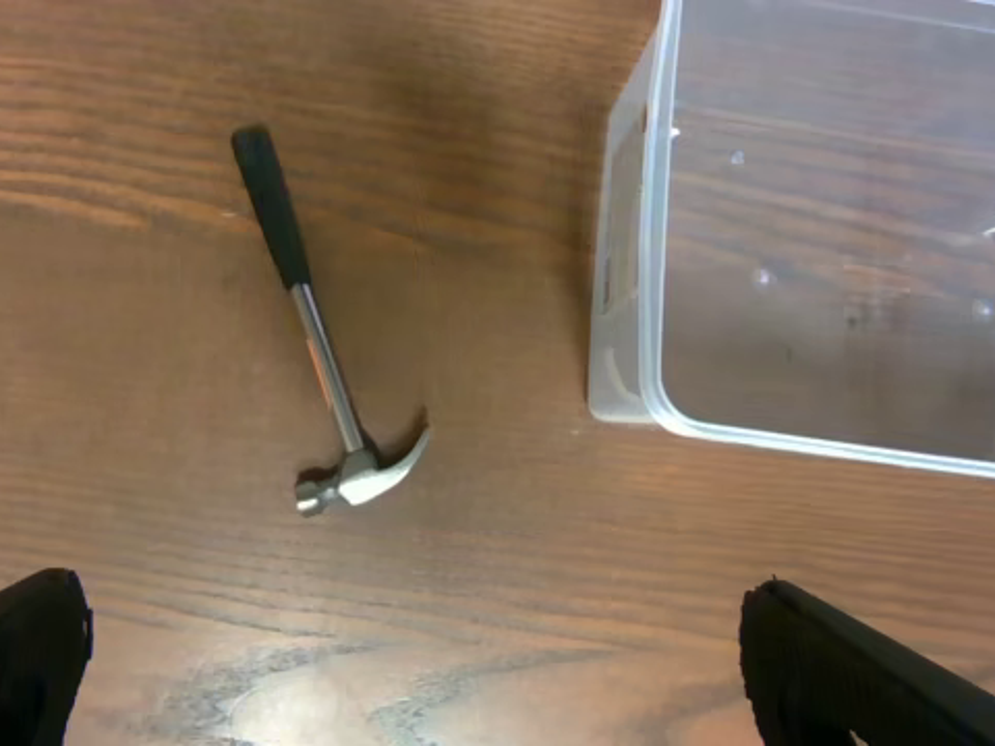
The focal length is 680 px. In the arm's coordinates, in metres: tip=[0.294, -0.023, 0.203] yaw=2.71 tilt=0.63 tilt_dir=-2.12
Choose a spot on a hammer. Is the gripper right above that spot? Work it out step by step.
Hammer: at (359, 479)
Where the gripper would land: (370, 524)
Gap right in the picture: about -0.006 m
Gap up in the picture: about 0.020 m
Picture right, in the arm's axes = (cos(yaw), sin(yaw)) = (cos(2.71), sin(2.71)) = (-0.908, 0.418)
Picture up, in the arm's axes = (-sin(yaw), cos(yaw)) = (-0.418, -0.908)
Move = gap right * picture right + gap up * picture up = -0.006 * (-0.908, 0.418) + 0.020 * (-0.418, -0.908) = (-0.003, -0.021) m
New position = tip + move = (0.294, -0.023) + (-0.003, -0.021) = (0.291, -0.044) m
Length of the move = sqrt((-0.003)^2 + (-0.021)^2) = 0.021 m
Lined up (within 0.02 m)? 0.021 >= 0.02, so no
